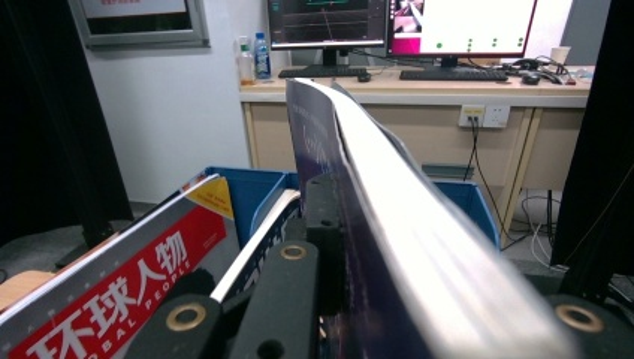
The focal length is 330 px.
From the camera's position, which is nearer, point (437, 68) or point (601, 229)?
point (601, 229)

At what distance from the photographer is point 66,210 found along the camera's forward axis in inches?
61.49

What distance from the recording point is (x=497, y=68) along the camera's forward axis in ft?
4.939

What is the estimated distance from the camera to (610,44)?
848mm

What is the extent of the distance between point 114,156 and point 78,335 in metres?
1.469

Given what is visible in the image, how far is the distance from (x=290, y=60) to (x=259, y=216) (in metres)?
1.872

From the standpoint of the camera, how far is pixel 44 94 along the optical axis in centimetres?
126.7

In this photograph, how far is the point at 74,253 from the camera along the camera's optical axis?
160.7 cm

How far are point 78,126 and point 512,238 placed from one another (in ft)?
6.772

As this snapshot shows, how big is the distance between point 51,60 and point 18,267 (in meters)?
0.983

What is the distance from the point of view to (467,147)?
4.388 feet

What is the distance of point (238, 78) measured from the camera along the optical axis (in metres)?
1.421

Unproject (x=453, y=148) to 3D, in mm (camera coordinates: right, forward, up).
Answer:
(577, 1355, 128)

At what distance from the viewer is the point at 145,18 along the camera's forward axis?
1381 millimetres

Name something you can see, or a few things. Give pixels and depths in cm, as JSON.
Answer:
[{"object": "blue file rack", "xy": [247, 186], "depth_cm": 32.1}, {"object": "red-covered magazine", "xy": [112, 292], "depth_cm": 21.1}]

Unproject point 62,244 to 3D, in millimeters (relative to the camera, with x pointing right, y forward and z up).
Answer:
(-1286, 1633, -331)

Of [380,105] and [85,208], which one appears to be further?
[85,208]

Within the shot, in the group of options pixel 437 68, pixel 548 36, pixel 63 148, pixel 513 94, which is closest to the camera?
pixel 513 94
